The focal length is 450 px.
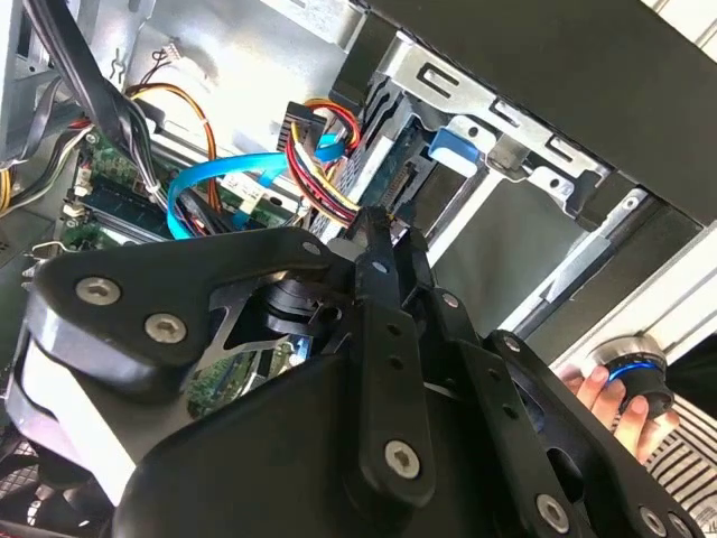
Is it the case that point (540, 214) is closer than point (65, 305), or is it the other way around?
point (65, 305)

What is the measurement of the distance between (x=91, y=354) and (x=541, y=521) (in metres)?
0.070

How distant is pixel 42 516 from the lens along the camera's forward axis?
0.307m

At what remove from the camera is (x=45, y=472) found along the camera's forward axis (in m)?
0.324

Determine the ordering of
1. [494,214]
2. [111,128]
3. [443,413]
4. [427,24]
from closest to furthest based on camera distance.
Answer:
[443,413], [427,24], [111,128], [494,214]

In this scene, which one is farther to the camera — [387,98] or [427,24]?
[387,98]

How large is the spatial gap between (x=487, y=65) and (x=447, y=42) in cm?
1.3

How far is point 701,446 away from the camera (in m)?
0.619

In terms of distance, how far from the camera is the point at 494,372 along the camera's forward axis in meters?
0.095

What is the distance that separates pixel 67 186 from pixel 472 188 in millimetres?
297

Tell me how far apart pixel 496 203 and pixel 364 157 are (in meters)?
0.126

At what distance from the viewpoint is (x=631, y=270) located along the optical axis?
15.6cm

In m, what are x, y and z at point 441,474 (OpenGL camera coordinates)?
(0.014, -0.034, -0.072)

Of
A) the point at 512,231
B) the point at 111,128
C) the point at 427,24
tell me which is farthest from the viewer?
the point at 512,231

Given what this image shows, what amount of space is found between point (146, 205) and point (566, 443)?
0.296 metres

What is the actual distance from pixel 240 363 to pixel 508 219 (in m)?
0.261

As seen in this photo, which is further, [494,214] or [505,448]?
[494,214]

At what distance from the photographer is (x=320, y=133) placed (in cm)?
16.2

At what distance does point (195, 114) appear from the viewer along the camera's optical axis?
0.293m

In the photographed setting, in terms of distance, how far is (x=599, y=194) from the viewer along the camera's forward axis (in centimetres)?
14.7

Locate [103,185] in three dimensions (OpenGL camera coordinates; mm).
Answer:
(-174, 56, -304)

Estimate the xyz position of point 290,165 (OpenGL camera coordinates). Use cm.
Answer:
(-2.4, 3.7, -16.0)

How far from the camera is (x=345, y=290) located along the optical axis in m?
0.113
